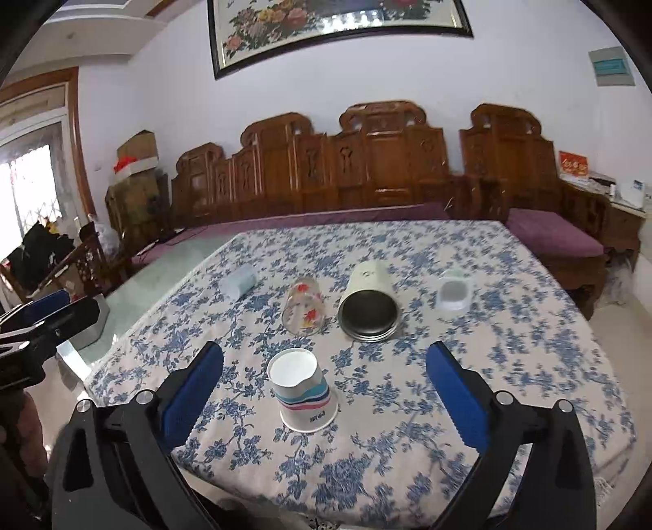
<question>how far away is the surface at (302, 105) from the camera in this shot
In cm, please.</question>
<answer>That's 134.5 cm.</answer>
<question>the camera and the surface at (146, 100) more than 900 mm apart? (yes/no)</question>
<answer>yes</answer>
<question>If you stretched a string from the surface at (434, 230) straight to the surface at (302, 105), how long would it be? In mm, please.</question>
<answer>The distance is about 1243 mm.</answer>
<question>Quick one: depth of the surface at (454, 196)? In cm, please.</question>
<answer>Depth: 106.2 cm.</answer>
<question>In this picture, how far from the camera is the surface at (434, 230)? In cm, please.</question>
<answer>Looks like 70.5 cm.</answer>
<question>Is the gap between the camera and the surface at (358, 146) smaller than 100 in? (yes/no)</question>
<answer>yes</answer>
